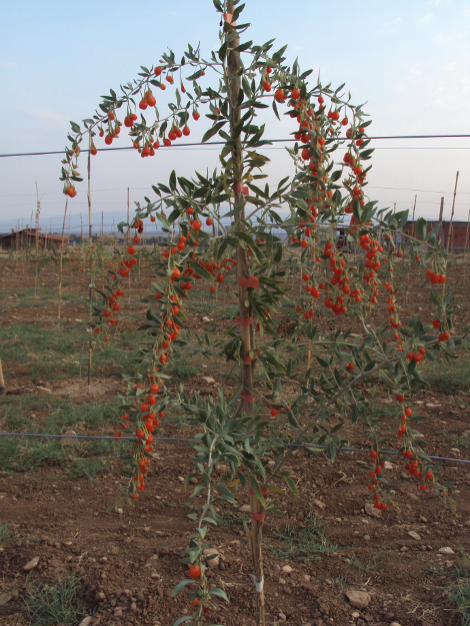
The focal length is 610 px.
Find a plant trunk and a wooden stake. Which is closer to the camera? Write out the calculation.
Plant trunk: at (239, 226), depth ≈ 123.7 cm
Wooden stake: at (91, 265), depth ≈ 281.2 cm
Depths: 123.7 < 281.2
Answer: plant trunk
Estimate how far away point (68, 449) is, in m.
2.298
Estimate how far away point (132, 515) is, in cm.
192.9
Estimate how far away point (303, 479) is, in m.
2.110
